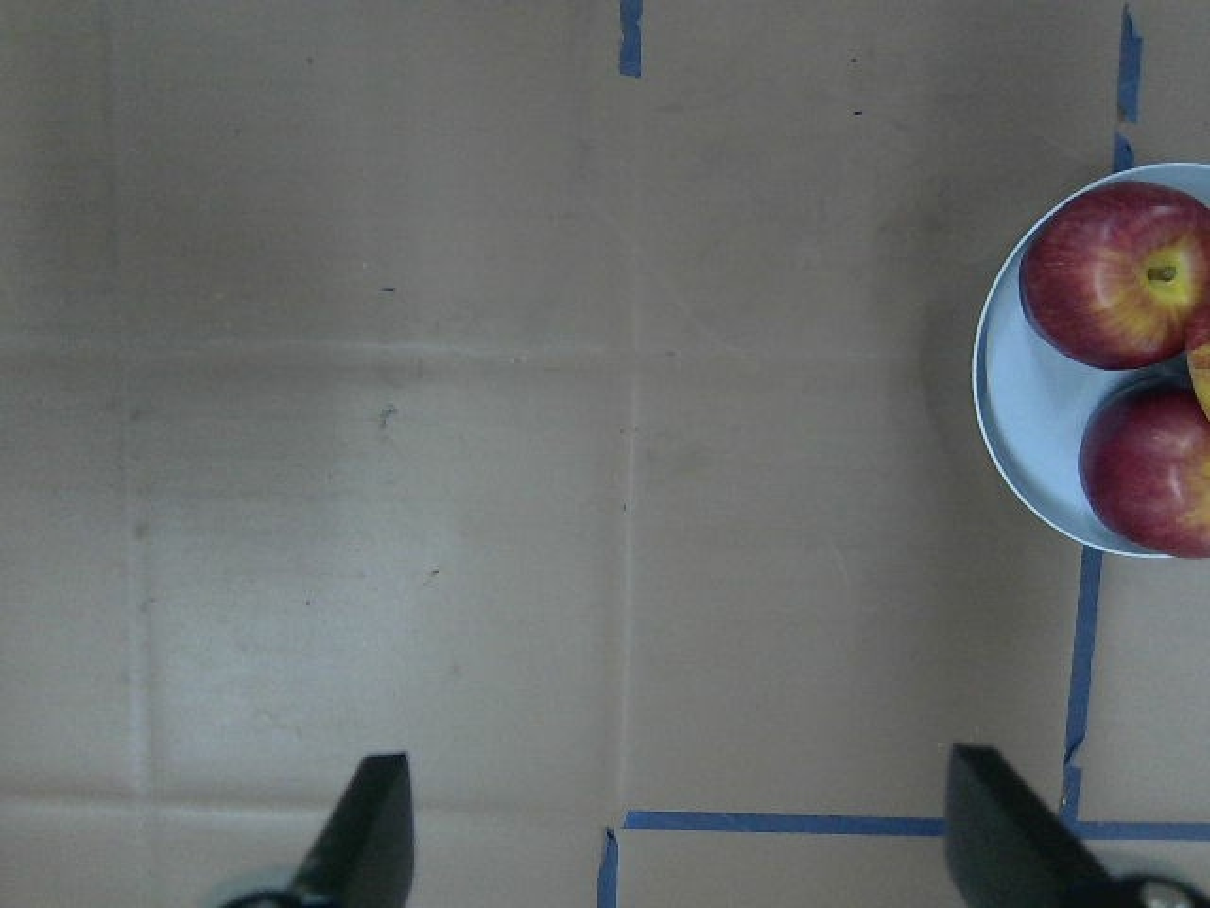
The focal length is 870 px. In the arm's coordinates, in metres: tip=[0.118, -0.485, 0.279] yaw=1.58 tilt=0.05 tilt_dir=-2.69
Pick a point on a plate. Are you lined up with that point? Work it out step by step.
Plate: at (1021, 436)
Where the gripper would land: (647, 543)
Error right in the picture: about 0.180 m
Error up in the picture: about 0.051 m
Picture right, in the arm's axes = (cos(yaw), sin(yaw)) = (cos(1.58), sin(1.58)) = (-0.009, 1.000)
Picture up, in the arm's axes = (-sin(yaw), cos(yaw)) = (-1.000, -0.009)
Move = error right * picture right + error up * picture up = 0.180 * (-0.009, 1.000) + 0.051 * (-1.000, -0.009) = (-0.053, 0.180) m
New position = tip + move = (0.118, -0.485) + (-0.053, 0.180) = (0.065, -0.305) m
Distance to move = sqrt((-0.053)^2 + 0.180^2) = 0.188 m
Lined up (within 0.02 m)? 0.188 >= 0.02, so no
